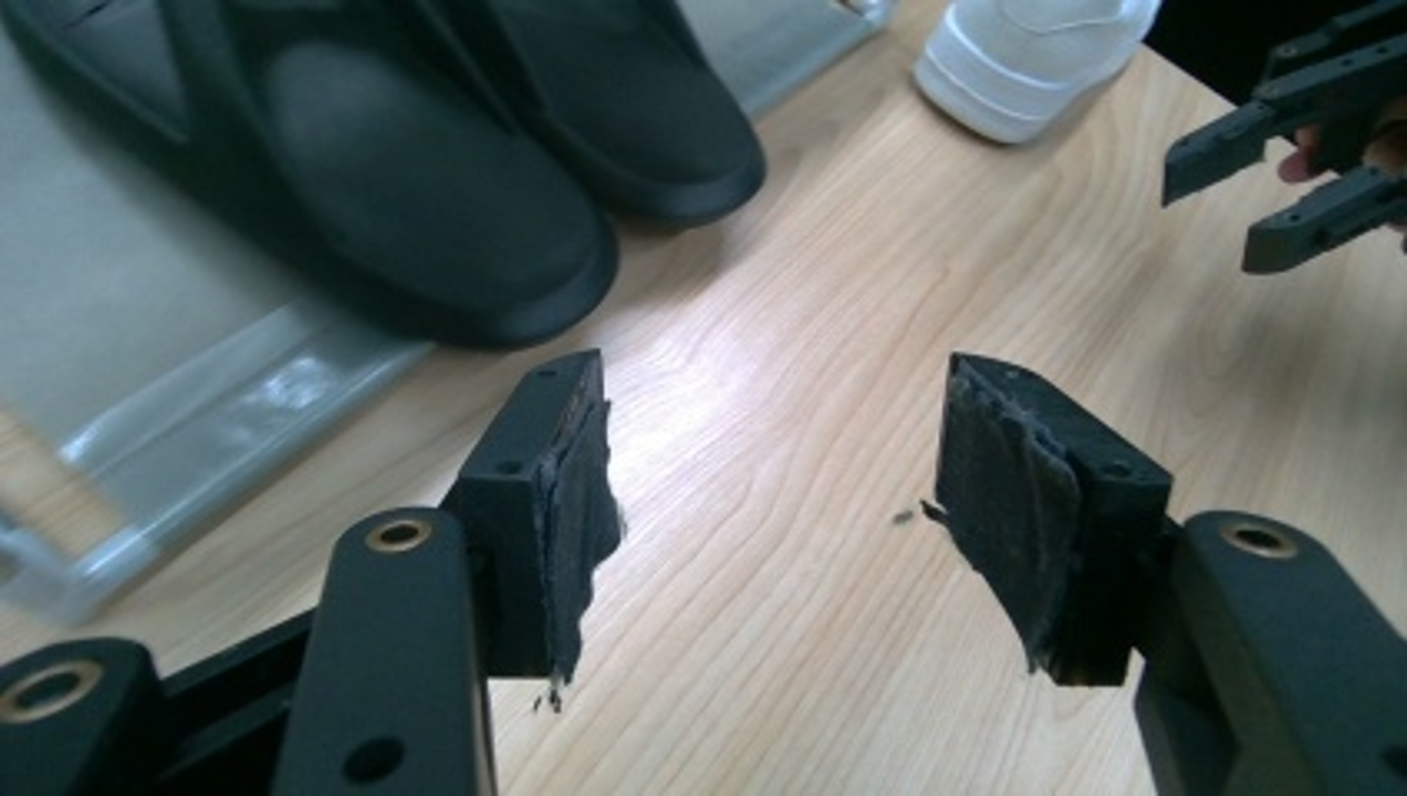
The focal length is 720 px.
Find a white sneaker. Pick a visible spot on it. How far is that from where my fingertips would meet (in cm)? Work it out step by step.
Where the fingertips would meet: at (768, 410), depth: about 11.2 cm
White sneaker: at (1027, 58), depth: about 35.8 cm
Ahead = object depth - fingertip depth = 35.8 - 11.2 = 24.6 cm
Right of the fingertips: about 15.2 cm
Down from the fingertips: about -17.2 cm
Straight-line distance = sqrt(ahead^2 + right^2 + down^2) = sqrt(24.6^2 + 15.2^2 + (-17.2)^2) = 33.6 cm
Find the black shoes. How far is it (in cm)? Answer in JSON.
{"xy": [449, 150], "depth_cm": 25.0}
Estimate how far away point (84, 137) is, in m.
0.255
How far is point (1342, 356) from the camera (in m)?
0.387
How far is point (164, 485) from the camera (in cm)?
20.1
